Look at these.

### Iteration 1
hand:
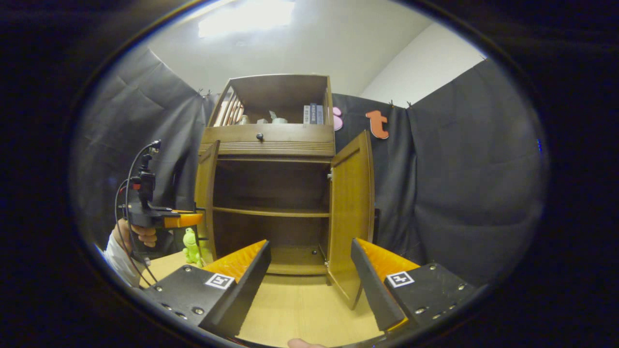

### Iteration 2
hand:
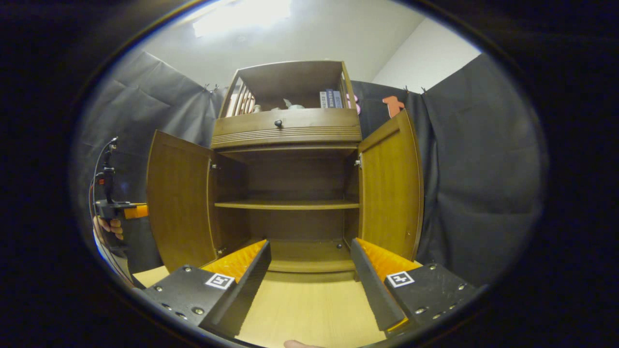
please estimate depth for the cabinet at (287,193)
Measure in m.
0.820 m

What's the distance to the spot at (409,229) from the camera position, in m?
0.216 m

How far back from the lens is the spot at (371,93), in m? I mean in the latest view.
0.942 m

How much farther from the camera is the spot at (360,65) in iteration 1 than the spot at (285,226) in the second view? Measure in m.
0.785 m

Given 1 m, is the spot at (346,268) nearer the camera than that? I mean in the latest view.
Yes

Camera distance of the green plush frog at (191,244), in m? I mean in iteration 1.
0.483 m

